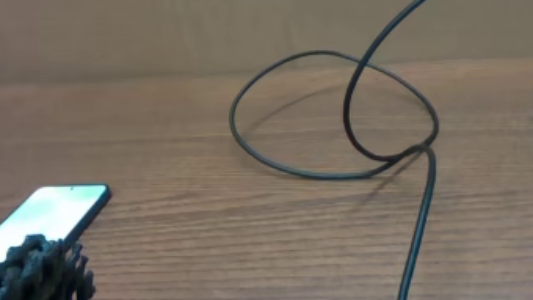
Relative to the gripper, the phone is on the left.
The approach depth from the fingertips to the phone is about 0.26 m.
